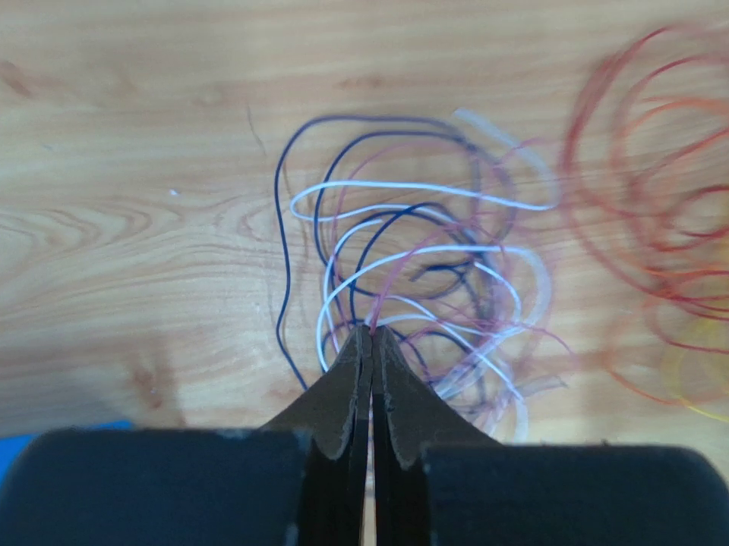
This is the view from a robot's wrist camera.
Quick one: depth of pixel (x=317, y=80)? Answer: 0.263m
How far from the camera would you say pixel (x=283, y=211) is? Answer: 0.277m
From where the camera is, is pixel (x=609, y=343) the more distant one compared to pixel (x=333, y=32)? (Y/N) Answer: Y
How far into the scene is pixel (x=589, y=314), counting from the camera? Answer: 0.296m
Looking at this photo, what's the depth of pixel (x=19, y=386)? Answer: 0.294m
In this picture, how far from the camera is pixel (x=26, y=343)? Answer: 0.289m
